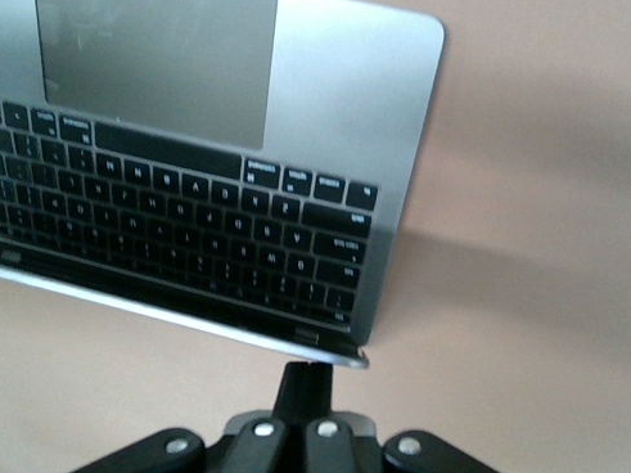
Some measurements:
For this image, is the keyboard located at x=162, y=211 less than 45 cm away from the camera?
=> yep
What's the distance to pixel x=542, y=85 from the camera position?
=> I'd say 0.239 m.
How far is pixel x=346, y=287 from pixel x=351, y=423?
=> Just about 0.115 m.
